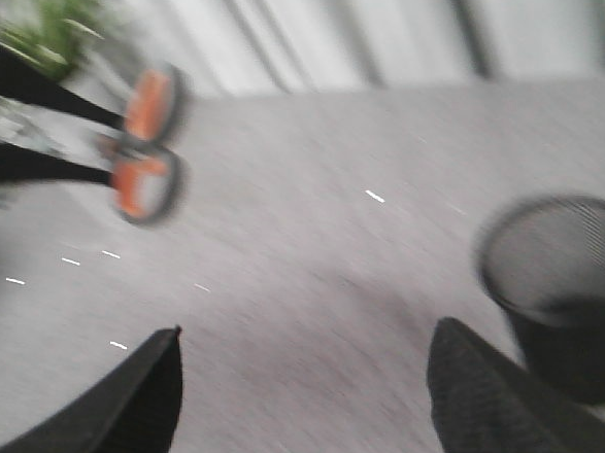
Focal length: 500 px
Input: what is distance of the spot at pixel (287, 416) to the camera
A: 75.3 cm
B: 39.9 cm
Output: B
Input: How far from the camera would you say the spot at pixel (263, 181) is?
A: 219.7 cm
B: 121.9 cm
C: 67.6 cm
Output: C
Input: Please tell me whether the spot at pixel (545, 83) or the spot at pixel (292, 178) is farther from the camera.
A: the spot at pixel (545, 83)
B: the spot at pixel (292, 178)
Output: B
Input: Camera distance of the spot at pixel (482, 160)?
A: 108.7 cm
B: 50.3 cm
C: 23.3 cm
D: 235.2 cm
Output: B
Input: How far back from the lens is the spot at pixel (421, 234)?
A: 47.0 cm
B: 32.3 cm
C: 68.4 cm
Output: A
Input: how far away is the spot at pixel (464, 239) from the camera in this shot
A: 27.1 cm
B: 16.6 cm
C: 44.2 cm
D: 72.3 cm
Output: C
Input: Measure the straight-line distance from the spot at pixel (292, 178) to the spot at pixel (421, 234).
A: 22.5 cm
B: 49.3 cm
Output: A
